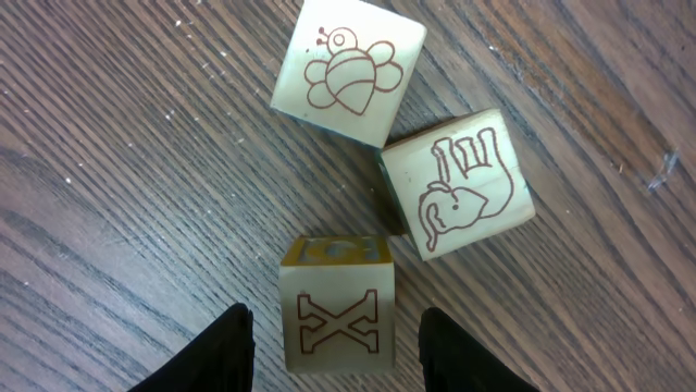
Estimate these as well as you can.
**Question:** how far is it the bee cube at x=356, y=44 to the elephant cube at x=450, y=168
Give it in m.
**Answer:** 0.037

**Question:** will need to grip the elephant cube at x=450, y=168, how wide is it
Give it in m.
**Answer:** 0.030

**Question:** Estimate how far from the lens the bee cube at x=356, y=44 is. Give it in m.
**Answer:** 0.082

